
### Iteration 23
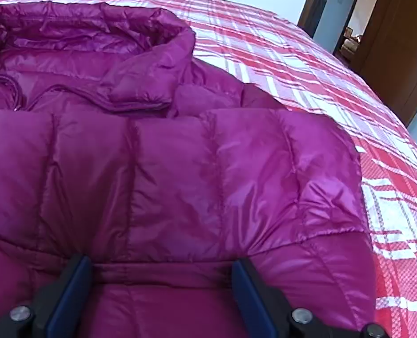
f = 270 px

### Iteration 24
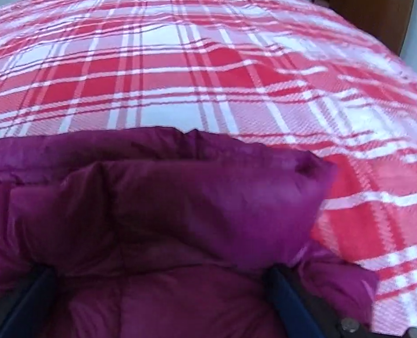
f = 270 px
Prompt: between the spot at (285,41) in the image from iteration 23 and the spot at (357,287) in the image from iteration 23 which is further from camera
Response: The spot at (285,41) in the image from iteration 23.

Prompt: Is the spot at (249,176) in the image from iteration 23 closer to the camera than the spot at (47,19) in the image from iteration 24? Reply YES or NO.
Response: YES.

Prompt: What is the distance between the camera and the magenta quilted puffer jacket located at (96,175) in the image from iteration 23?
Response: Roughly 115 millimeters.

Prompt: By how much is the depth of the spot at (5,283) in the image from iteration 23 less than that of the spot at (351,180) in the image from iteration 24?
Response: 85 millimeters.

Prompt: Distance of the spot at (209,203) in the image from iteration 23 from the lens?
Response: Roughly 125 millimeters.

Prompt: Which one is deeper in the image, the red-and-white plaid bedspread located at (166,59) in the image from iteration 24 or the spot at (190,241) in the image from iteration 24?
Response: The red-and-white plaid bedspread located at (166,59) in the image from iteration 24.

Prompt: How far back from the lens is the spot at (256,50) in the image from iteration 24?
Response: Roughly 289 millimeters.

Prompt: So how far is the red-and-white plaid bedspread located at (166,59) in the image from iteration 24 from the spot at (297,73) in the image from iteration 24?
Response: Roughly 135 millimeters.

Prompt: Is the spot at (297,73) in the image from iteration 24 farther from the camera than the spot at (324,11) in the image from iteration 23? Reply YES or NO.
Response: NO.

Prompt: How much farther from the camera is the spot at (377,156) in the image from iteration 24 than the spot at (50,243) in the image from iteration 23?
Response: 84 millimeters.

